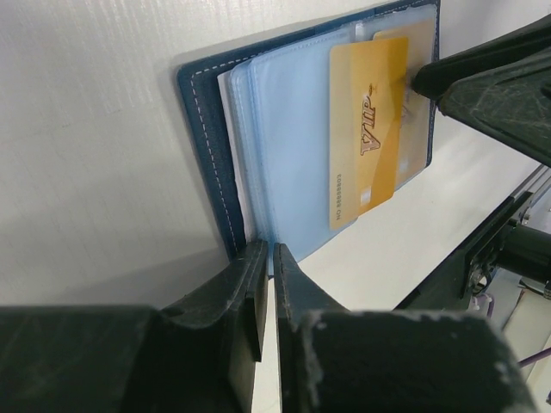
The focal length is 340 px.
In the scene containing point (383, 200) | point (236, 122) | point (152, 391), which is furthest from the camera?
point (383, 200)

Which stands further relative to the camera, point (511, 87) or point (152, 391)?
point (511, 87)

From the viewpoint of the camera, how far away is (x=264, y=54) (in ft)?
0.380

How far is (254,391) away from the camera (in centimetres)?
19.3

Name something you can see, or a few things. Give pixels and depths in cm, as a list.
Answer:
- gold credit card [366, 129]: 16.5 cm

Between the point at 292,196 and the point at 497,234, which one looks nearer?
the point at 292,196

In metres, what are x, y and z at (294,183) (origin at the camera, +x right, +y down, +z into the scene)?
(0.007, -0.011, 0.145)

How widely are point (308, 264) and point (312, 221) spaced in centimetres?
3.6

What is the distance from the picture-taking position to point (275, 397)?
21.1cm

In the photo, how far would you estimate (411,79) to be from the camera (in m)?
0.177

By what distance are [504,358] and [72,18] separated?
4.34 inches

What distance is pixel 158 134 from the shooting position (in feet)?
0.357

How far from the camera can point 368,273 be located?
0.238 m

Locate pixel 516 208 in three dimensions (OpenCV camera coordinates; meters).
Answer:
(0.309, -0.002, 0.435)

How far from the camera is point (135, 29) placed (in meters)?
0.094

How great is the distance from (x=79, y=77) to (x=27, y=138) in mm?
21

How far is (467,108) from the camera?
0.458 ft

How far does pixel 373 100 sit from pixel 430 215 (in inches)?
5.91
